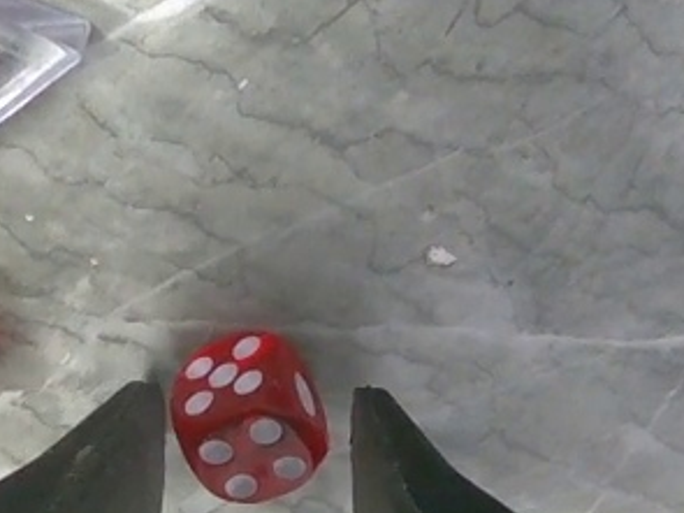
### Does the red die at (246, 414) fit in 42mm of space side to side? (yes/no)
Yes

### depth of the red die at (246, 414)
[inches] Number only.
5.4

